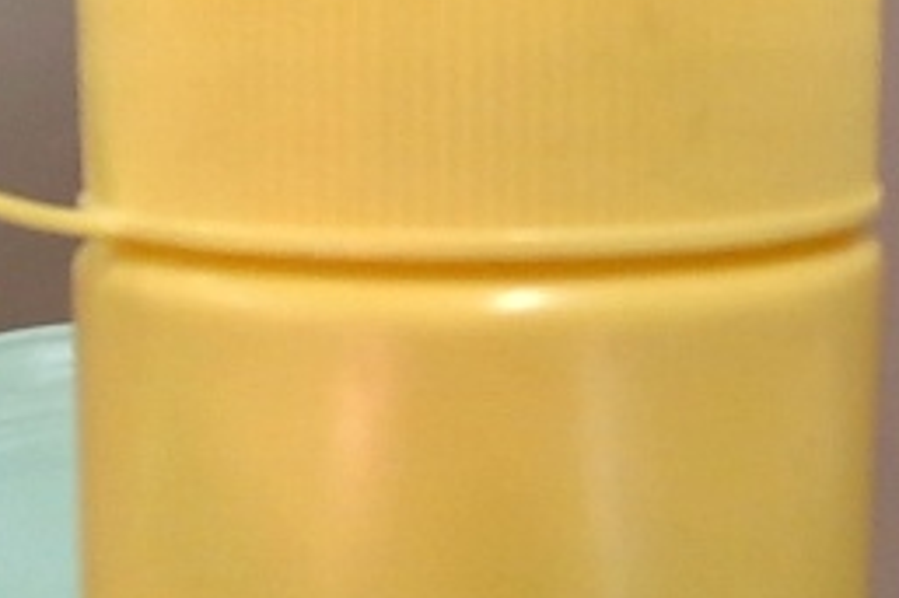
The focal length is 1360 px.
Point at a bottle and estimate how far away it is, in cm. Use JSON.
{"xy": [477, 333], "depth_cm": 7.9}
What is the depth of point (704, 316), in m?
0.083
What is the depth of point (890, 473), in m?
0.378
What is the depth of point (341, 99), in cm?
8.0
